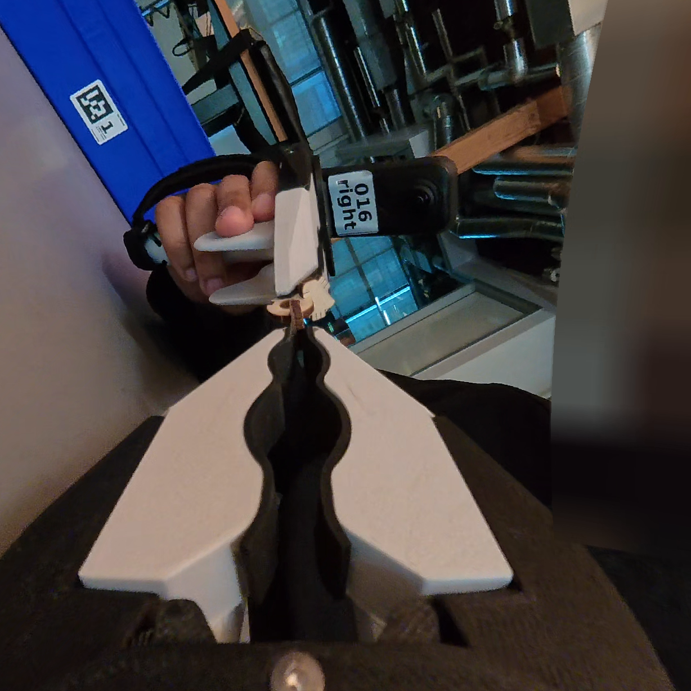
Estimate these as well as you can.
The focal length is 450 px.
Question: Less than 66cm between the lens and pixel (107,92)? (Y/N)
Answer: Y

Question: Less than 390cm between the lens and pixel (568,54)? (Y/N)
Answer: Y

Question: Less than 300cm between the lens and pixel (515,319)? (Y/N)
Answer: N

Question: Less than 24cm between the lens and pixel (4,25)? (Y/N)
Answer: N

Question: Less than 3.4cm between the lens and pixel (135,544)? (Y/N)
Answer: N

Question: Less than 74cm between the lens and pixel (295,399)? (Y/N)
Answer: Y

